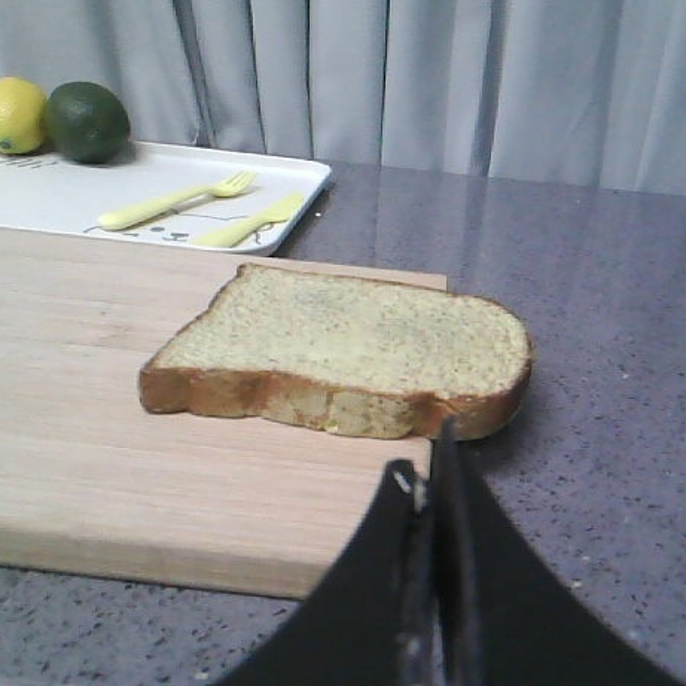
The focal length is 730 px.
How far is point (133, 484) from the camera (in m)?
0.233
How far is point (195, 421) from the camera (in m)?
0.268
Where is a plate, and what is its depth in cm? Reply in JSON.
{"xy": [46, 194], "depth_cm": 55.2}
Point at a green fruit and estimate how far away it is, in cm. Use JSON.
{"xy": [87, 119], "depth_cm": 61.4}
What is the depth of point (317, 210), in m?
0.593
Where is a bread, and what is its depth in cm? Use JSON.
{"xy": [338, 354], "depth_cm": 28.6}
